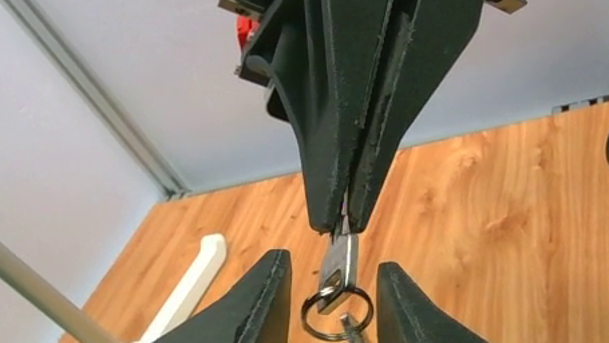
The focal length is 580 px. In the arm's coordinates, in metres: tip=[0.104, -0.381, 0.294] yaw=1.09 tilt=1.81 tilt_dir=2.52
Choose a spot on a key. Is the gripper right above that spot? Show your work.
Key: at (339, 264)
Going straight down, the gripper lands at: (334, 270)
Error right in the picture ≈ 0.004 m
Error up in the picture ≈ -0.005 m
Picture right, in the arm's axes = (cos(yaw), sin(yaw)) = (cos(1.09), sin(1.09)) = (0.462, 0.887)
Picture up, in the arm's axes = (-sin(yaw), cos(yaw)) = (-0.887, 0.462)
Move = error right · picture right + error up · picture up = 0.004 · (0.462, 0.887) + (-0.005) · (-0.887, 0.462) = (0.006, 0.001) m
New position = tip + move = (0.104, -0.381) + (0.006, 0.001) = (0.110, -0.380) m
Length of the move = √(0.006² + 0.001²) = 0.006 m
Lined up (within 0.02 m)? 0.006 < 0.02, so yes
